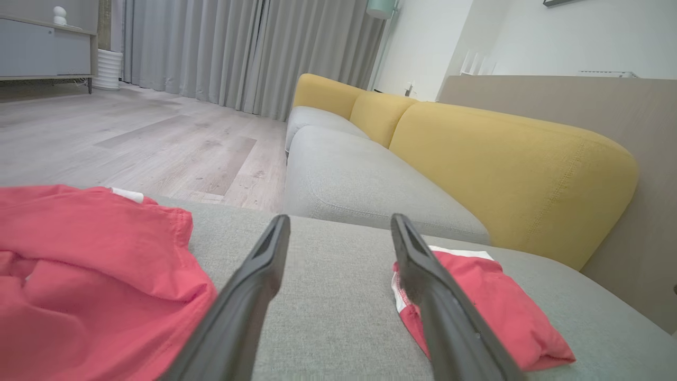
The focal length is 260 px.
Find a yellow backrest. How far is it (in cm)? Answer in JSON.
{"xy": [539, 175], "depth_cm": 69.2}
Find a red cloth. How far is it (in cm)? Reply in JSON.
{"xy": [109, 291], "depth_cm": 16.5}
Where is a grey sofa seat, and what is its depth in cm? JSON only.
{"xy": [353, 184], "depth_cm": 69.7}
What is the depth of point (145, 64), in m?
2.880
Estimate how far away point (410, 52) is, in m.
2.341
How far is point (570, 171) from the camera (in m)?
0.641
